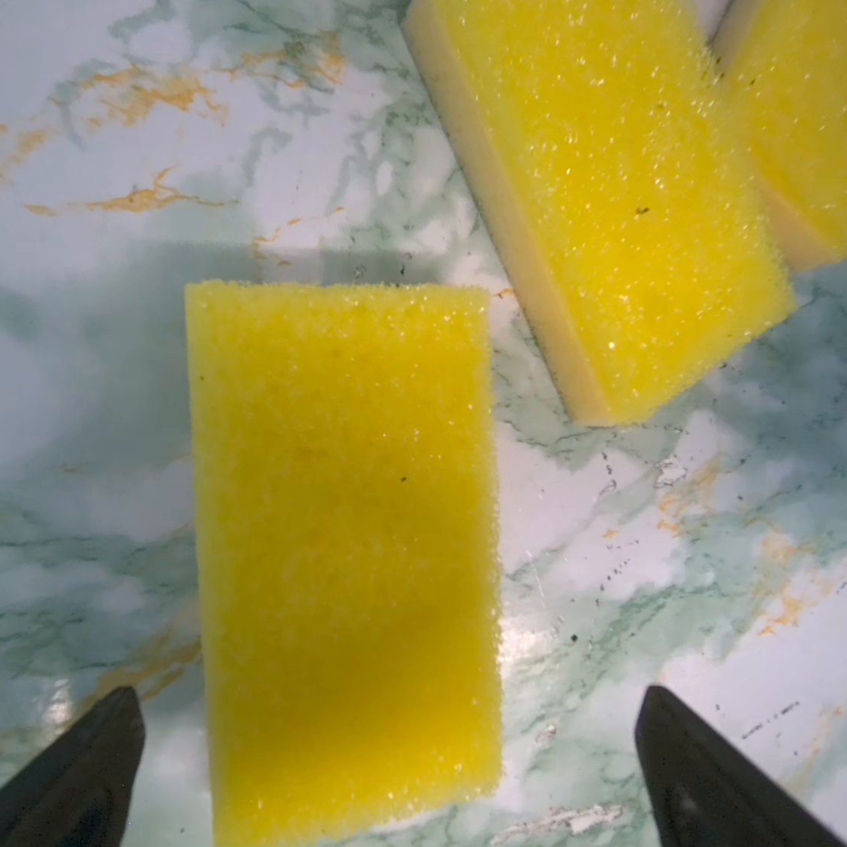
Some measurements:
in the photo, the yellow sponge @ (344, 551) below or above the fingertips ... above
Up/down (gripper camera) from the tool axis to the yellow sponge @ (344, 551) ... up
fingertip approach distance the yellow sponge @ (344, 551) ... 3 cm
